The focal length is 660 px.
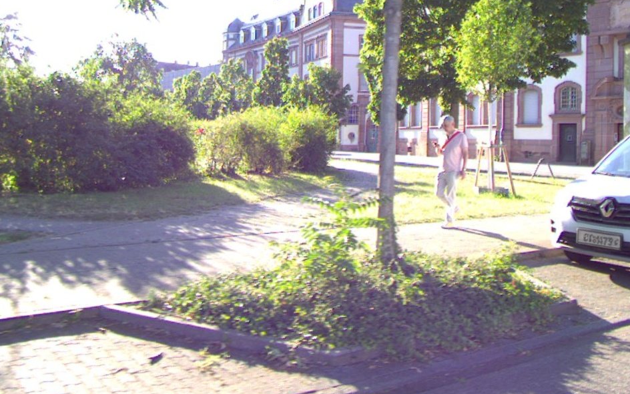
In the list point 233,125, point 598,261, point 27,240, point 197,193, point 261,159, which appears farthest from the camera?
point 261,159

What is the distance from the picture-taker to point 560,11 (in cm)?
2355

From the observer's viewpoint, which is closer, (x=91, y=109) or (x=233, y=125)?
(x=91, y=109)

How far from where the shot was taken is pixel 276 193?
44.4 feet

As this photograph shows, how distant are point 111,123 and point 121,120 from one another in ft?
2.31

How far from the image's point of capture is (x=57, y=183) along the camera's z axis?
11.2 m

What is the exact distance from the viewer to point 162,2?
514 inches

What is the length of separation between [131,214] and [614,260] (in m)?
6.40

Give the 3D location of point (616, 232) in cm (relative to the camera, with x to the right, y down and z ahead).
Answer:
(327, 34, 780)

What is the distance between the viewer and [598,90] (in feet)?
134

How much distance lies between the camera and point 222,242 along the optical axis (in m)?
7.83

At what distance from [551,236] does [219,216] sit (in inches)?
176

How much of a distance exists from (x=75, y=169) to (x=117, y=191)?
121cm

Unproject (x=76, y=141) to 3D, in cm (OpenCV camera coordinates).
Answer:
(-458, -100, 1209)

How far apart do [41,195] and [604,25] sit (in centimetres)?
3835

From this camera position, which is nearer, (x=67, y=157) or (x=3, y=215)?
(x=3, y=215)

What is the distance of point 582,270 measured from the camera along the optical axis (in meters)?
7.97

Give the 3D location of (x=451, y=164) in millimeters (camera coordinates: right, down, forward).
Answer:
(2116, -512, 10801)

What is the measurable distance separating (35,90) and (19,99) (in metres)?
0.90

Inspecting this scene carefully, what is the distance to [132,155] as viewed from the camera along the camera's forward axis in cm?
1334

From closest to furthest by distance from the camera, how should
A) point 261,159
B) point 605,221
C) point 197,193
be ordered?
point 605,221 < point 197,193 < point 261,159

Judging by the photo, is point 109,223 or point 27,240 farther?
point 109,223

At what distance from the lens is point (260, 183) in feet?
49.1
